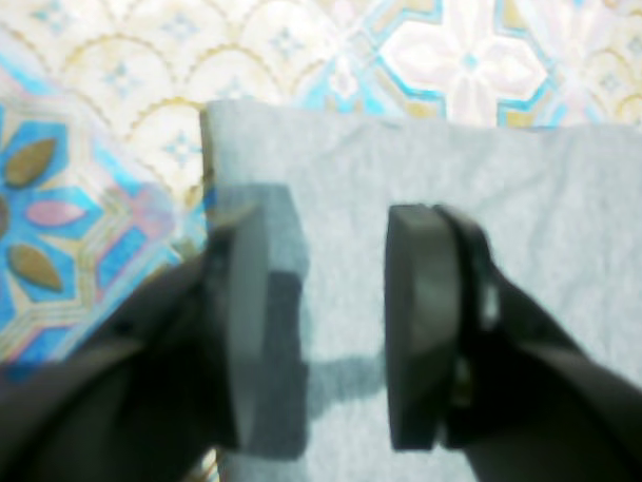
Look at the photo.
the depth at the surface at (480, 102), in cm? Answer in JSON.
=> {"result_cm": 25.1}
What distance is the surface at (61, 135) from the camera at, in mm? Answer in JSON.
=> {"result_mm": 188}
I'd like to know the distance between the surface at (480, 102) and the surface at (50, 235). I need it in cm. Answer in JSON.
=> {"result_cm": 17.8}
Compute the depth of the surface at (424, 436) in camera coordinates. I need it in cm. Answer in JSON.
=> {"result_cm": 9.6}
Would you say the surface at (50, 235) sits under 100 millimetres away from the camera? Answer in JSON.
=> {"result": false}
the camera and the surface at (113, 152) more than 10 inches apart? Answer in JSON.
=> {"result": false}
